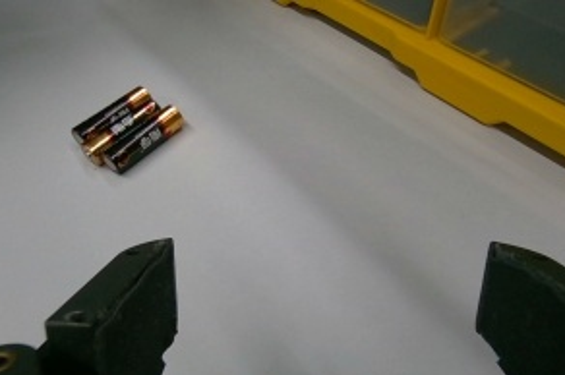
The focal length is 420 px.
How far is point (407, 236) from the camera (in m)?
0.20
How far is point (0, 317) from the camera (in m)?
0.18
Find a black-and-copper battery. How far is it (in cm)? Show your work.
Pixel: (153, 132)
Edge pixels: (109, 165), (178, 112)
Span in the image = √((178 - 109)² + (165 - 112)²) = 87 px
Real span ≈ 4.9 cm
Distance from the camera = focal length × real span / span in the image = 420 × 4.9 / 87 = 23.7 cm
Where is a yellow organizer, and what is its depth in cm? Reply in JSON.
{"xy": [502, 97], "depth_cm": 22.8}
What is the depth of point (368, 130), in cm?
24.3
